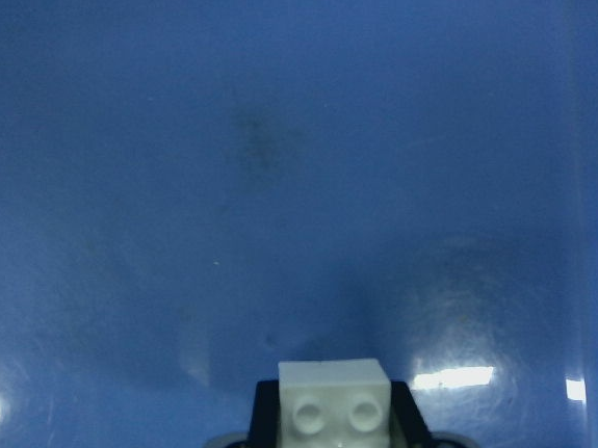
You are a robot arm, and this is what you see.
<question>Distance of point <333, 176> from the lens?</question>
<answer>Approx. 15.9 cm</answer>
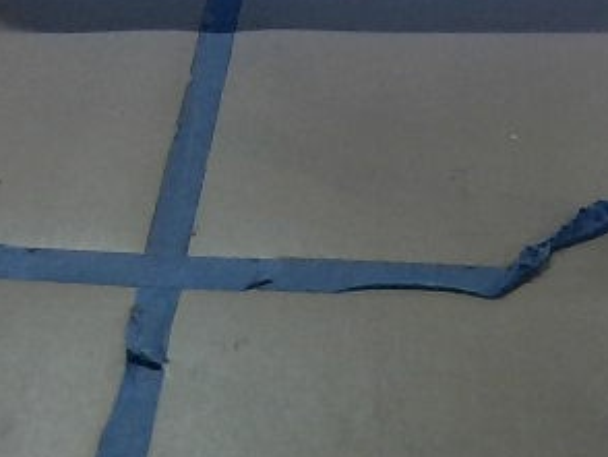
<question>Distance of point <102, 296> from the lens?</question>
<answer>Approx. 21.7 cm</answer>
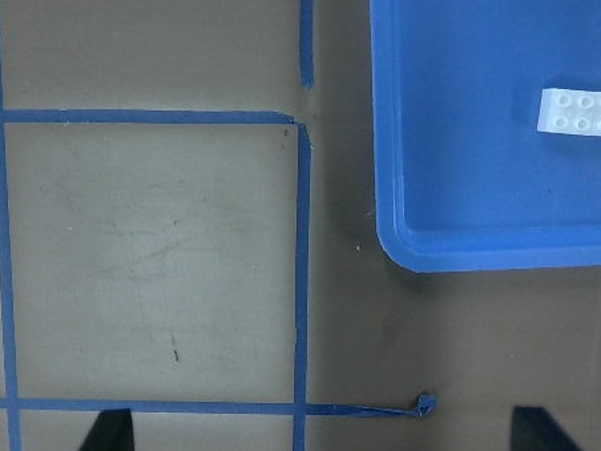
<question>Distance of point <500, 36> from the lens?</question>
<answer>Approx. 46.4 cm</answer>
